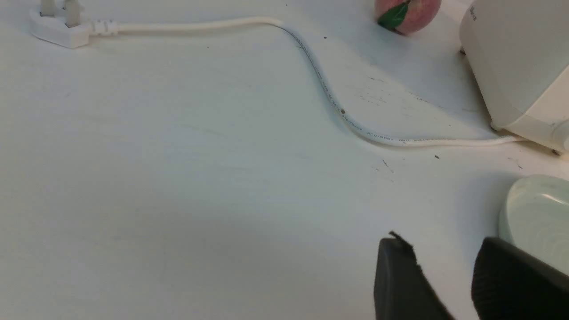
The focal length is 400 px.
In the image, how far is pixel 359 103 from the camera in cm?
35.5

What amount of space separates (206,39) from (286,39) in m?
0.086

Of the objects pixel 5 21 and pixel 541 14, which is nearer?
pixel 5 21

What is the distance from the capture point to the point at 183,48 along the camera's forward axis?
311 millimetres

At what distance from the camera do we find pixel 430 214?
29.4 cm

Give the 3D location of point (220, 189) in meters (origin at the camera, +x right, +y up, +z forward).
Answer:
(-0.039, -0.014, 0.234)

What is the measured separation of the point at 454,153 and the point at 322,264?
0.198 meters

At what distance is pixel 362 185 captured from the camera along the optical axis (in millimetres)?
286

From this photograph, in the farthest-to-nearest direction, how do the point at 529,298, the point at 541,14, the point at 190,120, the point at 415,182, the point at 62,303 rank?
the point at 541,14
the point at 415,182
the point at 190,120
the point at 62,303
the point at 529,298

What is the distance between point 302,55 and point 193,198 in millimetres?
205

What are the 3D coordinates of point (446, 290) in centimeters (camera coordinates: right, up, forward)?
(9.9, -7.8, 25.1)

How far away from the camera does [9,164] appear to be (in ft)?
0.636

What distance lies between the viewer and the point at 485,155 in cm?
38.1

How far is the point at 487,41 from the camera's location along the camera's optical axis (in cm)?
44.1

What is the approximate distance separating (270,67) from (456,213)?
18.9cm

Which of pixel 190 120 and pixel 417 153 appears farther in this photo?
pixel 417 153

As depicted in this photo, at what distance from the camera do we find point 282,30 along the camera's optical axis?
39.1 centimetres

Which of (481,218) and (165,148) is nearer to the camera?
(165,148)

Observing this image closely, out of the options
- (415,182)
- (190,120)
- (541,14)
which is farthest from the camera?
(541,14)

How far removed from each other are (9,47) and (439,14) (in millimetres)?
565

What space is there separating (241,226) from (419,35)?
0.409 metres

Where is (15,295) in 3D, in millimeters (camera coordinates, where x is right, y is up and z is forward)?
(-108, -52, 160)

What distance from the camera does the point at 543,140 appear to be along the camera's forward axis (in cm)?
38.1
